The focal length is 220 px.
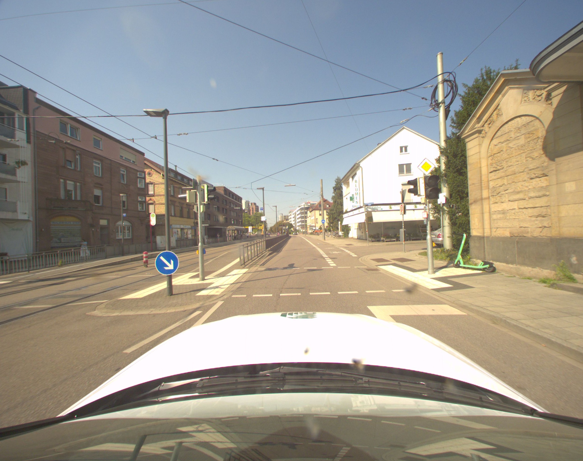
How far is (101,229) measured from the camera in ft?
88.5

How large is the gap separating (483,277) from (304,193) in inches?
981

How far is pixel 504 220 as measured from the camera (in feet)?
20.2

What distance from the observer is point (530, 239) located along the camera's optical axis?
5.48 meters

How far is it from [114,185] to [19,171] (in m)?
11.1

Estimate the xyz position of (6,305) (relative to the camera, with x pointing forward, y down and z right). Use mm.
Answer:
(5638, 1950, -7461)

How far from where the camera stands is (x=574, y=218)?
453cm

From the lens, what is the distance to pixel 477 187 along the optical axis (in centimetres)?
691

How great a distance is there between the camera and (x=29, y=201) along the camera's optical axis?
1905cm

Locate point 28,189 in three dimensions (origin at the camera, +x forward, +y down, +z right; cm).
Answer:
(1905, -344, -2330)

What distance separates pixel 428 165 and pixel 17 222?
29.6 metres

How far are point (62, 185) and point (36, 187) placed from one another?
2.64 m

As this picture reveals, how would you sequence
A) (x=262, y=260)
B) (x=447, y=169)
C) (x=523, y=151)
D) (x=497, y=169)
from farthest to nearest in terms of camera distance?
1. (x=262, y=260)
2. (x=447, y=169)
3. (x=497, y=169)
4. (x=523, y=151)

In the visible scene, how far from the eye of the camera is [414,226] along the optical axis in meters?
22.1

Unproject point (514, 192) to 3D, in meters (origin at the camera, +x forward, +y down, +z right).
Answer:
(5.83, -0.96, 5.85)

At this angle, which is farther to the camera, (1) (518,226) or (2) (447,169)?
(2) (447,169)

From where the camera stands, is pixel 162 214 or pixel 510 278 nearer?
pixel 510 278

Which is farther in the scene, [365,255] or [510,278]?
[365,255]

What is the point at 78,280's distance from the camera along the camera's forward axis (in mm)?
8859

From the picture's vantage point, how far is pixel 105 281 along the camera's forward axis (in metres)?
8.34

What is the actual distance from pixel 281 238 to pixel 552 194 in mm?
27680

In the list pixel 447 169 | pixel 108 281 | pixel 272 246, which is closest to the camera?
pixel 108 281

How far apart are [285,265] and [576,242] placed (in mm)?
8291
